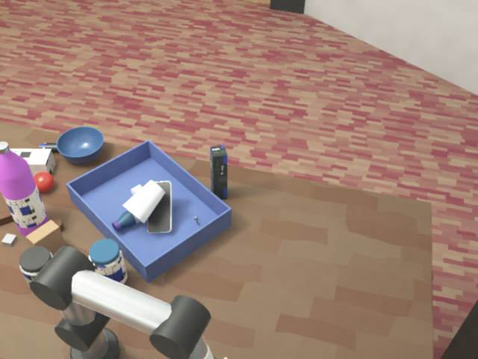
So how far away from us is the cup near <145, 201> in this picture?
1.45 metres or so.
So how far away from us is the block near <10, 240> in this picture?
1.47 metres or so.
So how far away from us is the bowl near <81, 144> in this picture?
1.77 metres or so.
So how far away from us is the jar near <108, 259> in this picture?
1.29 metres or so.
So how far away from us is pixel <107, 343> in this picture?
1.22 metres or so.
